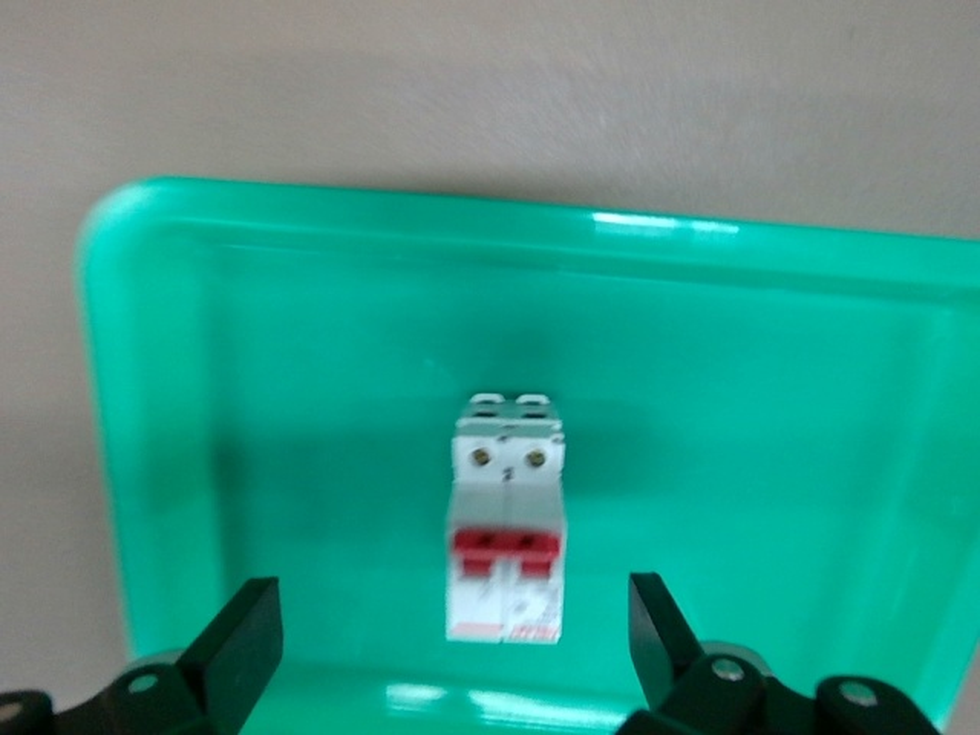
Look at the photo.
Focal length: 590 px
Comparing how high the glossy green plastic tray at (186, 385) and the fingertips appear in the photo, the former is higher.
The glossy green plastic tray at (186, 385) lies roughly 13.9 centimetres from the fingertips.
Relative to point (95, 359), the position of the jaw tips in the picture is lower.
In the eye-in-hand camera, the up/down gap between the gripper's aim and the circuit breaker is 1.3 centimetres up.
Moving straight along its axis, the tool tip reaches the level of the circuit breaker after 1.3 centimetres.
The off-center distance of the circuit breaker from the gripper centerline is 1.5 centimetres right.
